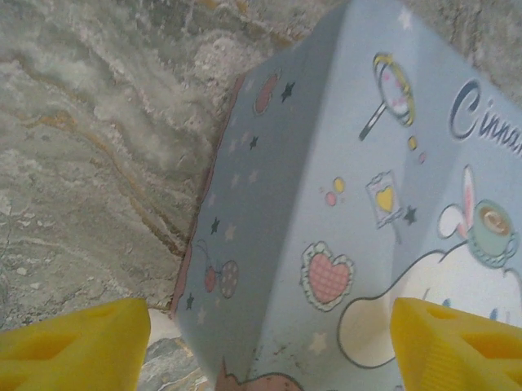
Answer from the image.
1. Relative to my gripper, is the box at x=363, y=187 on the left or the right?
right
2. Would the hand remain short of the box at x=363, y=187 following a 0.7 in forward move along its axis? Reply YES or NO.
NO
